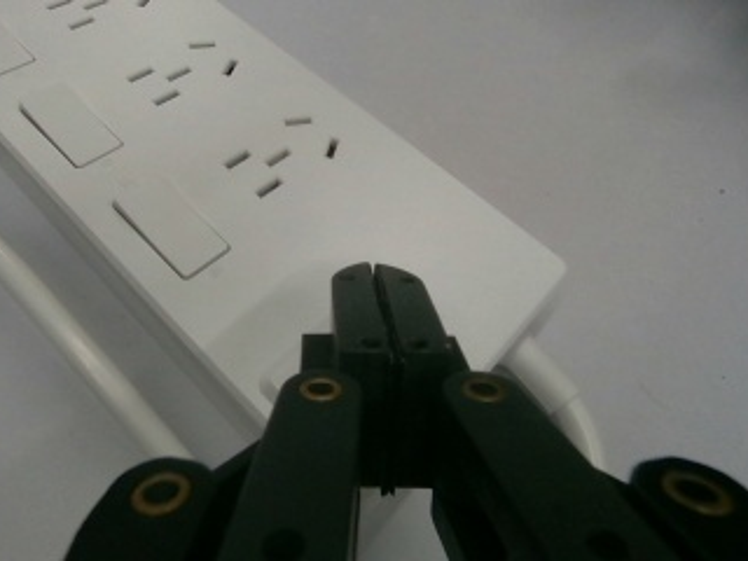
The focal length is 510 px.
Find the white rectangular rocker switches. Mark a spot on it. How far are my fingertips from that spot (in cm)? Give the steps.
Where the fingertips would meet: at (363, 314), depth ≈ 11.4 cm
White rectangular rocker switches: at (167, 227), depth ≈ 12.1 cm
Ahead = object depth − fingertip depth = 12.1 − 11.4 = 0.7 cm
Right of the fingertips ≈ -4.6 cm
Down from the fingertips ≈ -2.0 cm
Straight-line distance = √(ahead² + right² + down²) = √(0.7² + (-4.6)² + (-2.0)²) = 5.1 cm
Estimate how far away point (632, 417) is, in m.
0.138
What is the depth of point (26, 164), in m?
0.128
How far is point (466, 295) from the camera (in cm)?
12.2
